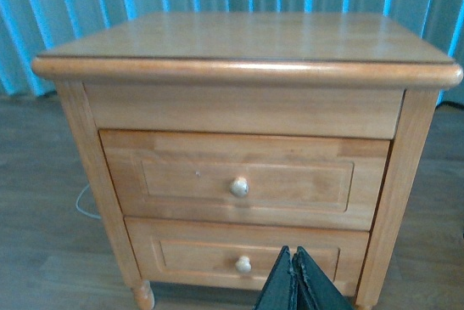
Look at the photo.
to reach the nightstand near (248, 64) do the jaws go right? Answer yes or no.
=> no
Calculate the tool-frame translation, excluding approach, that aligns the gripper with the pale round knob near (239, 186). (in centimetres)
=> It's 3.2 cm left and 16.5 cm down.
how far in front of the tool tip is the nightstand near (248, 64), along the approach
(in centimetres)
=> The nightstand near (248, 64) is 30.1 cm ahead.
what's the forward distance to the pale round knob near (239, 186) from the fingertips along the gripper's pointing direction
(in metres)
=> 0.309 m forward.
